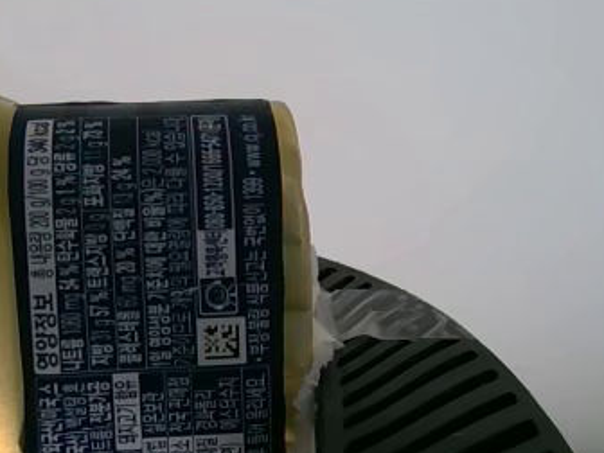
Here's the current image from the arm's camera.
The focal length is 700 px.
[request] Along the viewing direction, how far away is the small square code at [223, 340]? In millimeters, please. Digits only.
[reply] 95
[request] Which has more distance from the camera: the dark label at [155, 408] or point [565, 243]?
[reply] point [565, 243]
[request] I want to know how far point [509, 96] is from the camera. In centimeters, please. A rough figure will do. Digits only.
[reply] 78
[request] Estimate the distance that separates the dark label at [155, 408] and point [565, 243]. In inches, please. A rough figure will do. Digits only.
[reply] 38
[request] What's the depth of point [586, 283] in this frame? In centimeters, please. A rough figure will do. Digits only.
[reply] 105
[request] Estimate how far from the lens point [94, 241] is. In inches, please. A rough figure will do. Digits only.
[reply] 4
